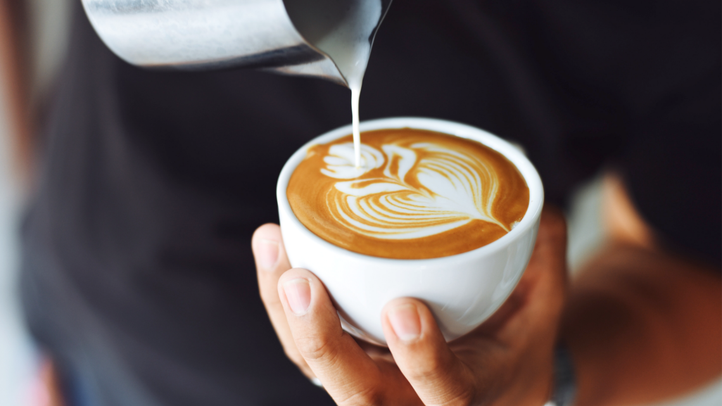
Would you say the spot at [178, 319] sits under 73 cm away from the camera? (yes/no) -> Yes.
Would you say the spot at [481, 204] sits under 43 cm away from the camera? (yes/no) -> Yes.
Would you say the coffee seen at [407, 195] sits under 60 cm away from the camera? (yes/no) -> Yes.
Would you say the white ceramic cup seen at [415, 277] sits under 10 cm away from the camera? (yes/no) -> No.
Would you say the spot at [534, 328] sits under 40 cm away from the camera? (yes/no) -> Yes.
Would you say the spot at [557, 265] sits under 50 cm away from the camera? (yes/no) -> Yes.
